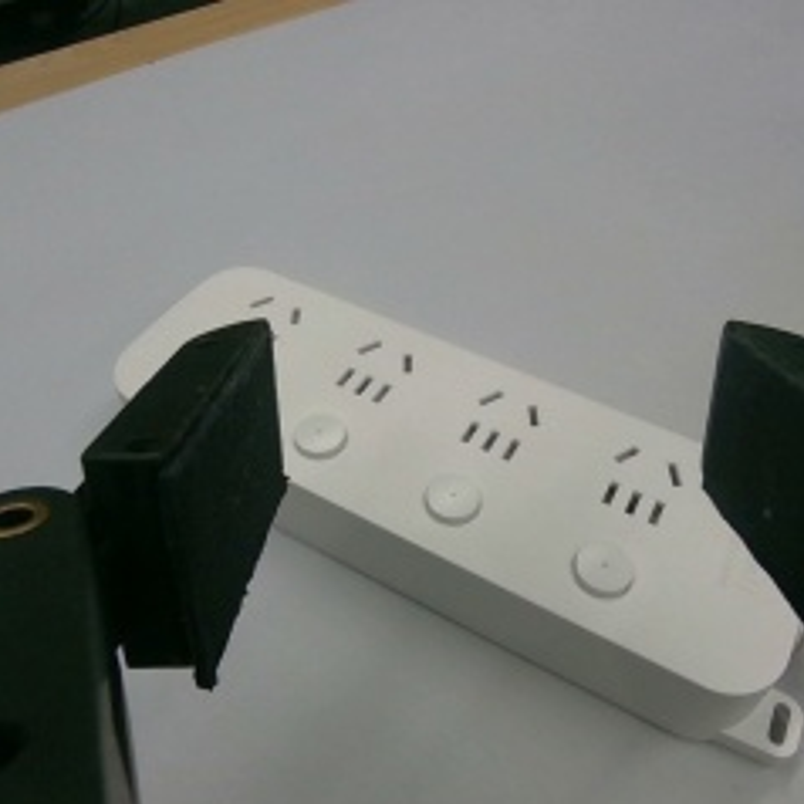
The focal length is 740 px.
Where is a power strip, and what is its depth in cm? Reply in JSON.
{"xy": [494, 494], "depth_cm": 19.6}
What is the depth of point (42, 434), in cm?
24.8
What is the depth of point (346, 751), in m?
0.183
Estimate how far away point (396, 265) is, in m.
0.304
